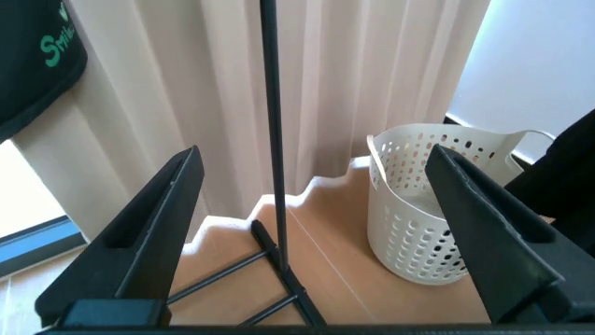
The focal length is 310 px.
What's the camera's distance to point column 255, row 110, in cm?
85.8 cm

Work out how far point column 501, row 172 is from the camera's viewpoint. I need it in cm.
83.4 cm

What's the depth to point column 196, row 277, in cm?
86.9 cm

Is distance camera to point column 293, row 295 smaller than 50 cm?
no

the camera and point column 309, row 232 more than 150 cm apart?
no

